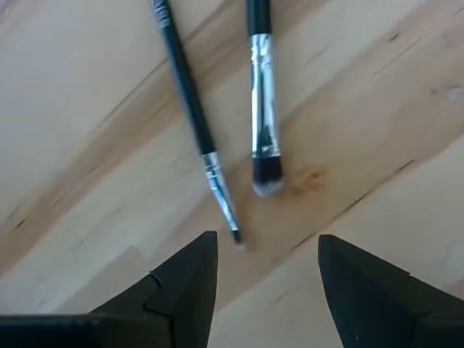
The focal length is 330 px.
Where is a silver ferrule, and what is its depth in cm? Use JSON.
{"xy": [263, 132], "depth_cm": 11.5}
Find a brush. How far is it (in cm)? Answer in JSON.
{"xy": [186, 85], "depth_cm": 11.6}
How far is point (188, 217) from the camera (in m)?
0.129
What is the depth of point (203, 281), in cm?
8.3
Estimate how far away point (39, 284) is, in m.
0.144
